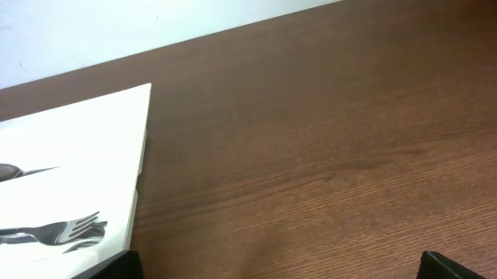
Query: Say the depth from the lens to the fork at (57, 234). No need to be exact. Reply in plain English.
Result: The fork at (57, 234) appears at a camera distance of 282 millimeters.
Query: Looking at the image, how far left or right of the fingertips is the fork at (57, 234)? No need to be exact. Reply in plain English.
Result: Lining my fingers up with the fork at (57, 234) takes a sideways move of 218 millimeters left.
